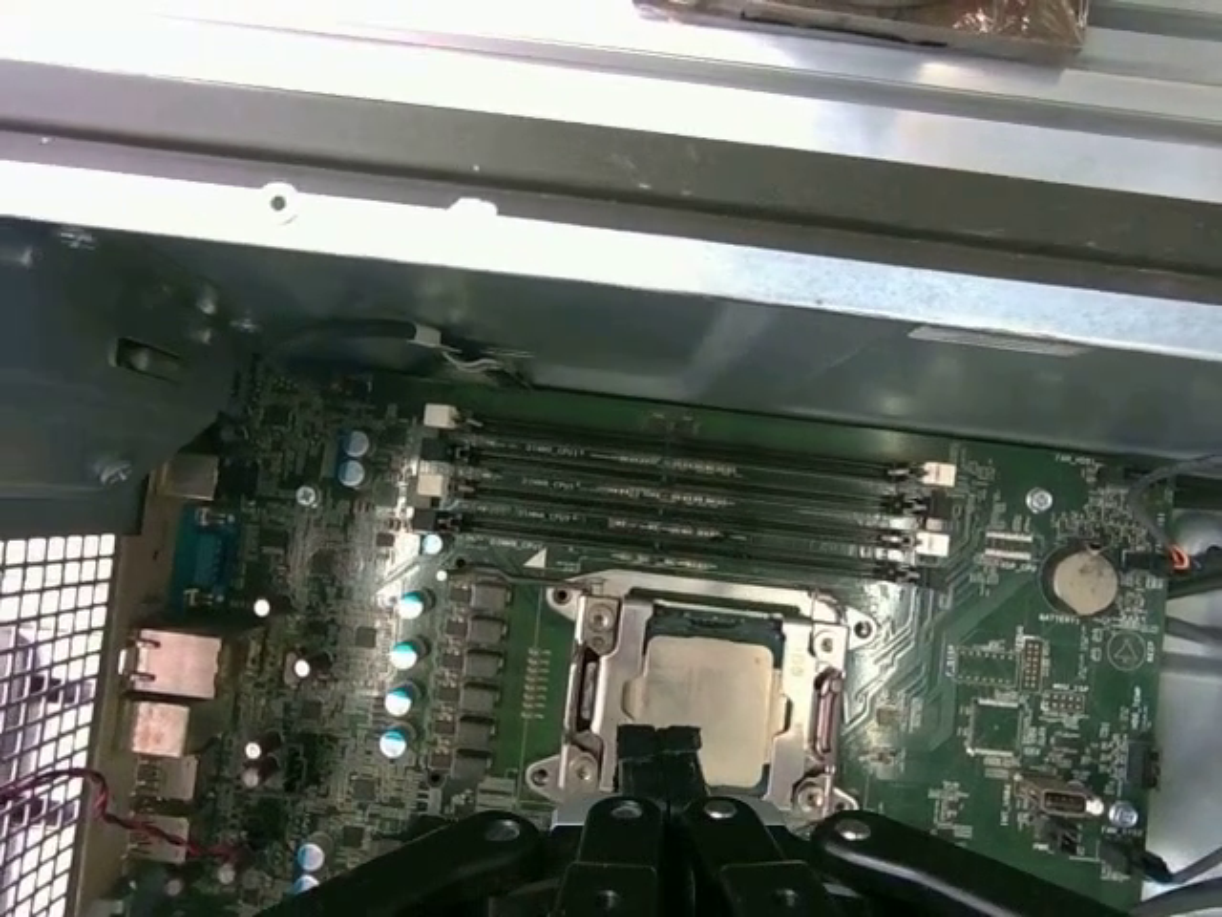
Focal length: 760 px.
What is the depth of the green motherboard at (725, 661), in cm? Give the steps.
True size ≈ 28.2 cm
Opposite edges: (225, 642), (1156, 678)
Size in pixels = √((1156 − 225)² + (678 − 642)²) = 932 px
Distance = focal length × true size ÷ size in pixels = 760 × 28.2 ÷ 932 = 23.0 cm
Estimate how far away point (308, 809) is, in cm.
23.0
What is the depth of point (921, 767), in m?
0.23
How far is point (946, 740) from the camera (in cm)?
23.4
